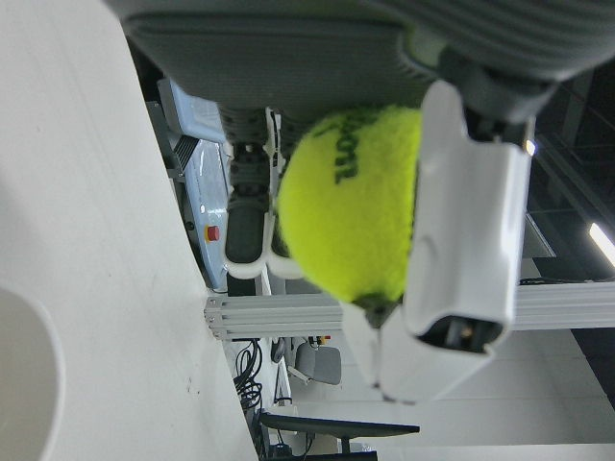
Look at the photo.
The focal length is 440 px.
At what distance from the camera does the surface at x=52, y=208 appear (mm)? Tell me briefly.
Looking through the camera, the surface at x=52, y=208 is about 340 mm away.
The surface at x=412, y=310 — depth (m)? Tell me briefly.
The camera is separated from the surface at x=412, y=310 by 0.083 m.
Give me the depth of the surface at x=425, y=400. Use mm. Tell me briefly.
Measured from the camera, the surface at x=425, y=400 is 100 mm away.
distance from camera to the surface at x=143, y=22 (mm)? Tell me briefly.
Relative to the camera, the surface at x=143, y=22 sits at a depth of 83 mm.
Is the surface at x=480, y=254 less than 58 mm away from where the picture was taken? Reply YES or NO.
NO.
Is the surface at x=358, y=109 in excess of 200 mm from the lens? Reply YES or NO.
NO.
